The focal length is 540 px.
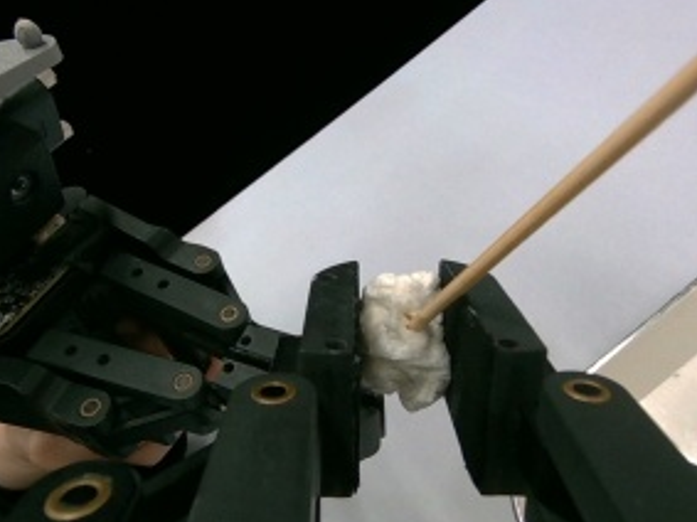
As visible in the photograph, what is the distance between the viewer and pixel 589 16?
1.093ft

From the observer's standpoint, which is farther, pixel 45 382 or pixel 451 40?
pixel 451 40

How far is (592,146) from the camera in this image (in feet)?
0.820

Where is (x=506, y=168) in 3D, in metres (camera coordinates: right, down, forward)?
(0.081, -0.047, 0.276)

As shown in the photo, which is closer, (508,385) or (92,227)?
(508,385)

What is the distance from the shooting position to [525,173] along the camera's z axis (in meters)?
0.264

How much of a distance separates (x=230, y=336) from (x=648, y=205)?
0.167 meters

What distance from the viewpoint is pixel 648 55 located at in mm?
272

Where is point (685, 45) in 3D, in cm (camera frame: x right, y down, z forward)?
(16.5, -10.6, 26.1)

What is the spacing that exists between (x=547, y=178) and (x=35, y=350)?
0.219m

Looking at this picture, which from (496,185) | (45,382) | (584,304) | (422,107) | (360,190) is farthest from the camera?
(422,107)

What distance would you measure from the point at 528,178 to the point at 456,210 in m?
0.038

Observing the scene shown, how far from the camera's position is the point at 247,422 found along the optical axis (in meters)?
0.060

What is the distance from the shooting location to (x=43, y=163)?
0.131 m

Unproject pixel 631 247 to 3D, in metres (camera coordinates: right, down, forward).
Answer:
(0.106, -0.005, 0.199)

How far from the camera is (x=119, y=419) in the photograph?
0.444ft

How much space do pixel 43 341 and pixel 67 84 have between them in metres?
0.894

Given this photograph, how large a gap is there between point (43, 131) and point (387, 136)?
0.265 meters

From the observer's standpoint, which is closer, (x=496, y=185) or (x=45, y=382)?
(x=45, y=382)

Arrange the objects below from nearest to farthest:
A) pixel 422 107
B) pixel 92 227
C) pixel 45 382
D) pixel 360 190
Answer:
1. pixel 45 382
2. pixel 92 227
3. pixel 360 190
4. pixel 422 107

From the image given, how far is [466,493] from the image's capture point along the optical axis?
0.561 feet

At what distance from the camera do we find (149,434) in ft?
0.453

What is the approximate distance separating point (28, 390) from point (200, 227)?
34.6 cm
